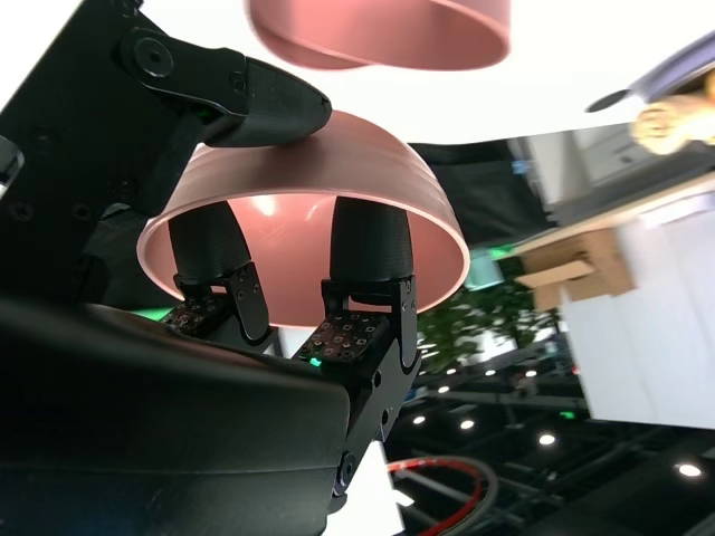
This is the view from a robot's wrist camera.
* **the spot at x=530, y=158 distance to camera (mm):** 1160
* **greater camera distance (the spot at x=437, y=474, the spot at x=261, y=175):** spot at x=437, y=474
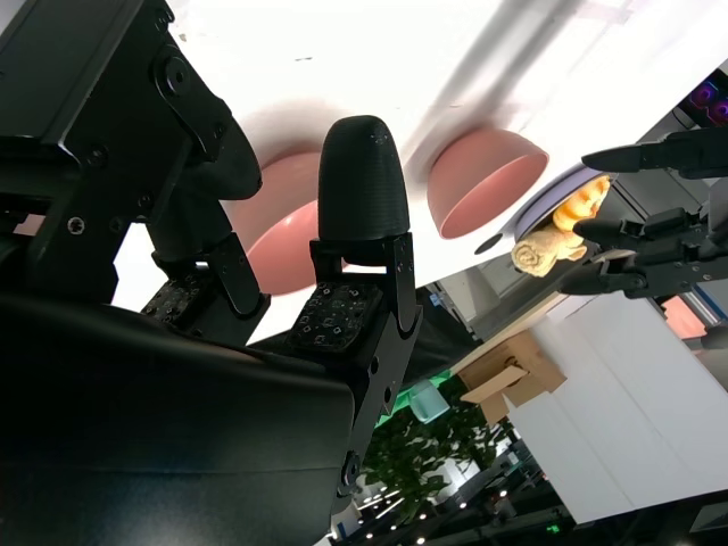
* **the spot at x=656, y=462 distance to camera (mm):** 2009
* **greater camera distance (the spot at x=309, y=63, the spot at x=538, y=164):** spot at x=538, y=164
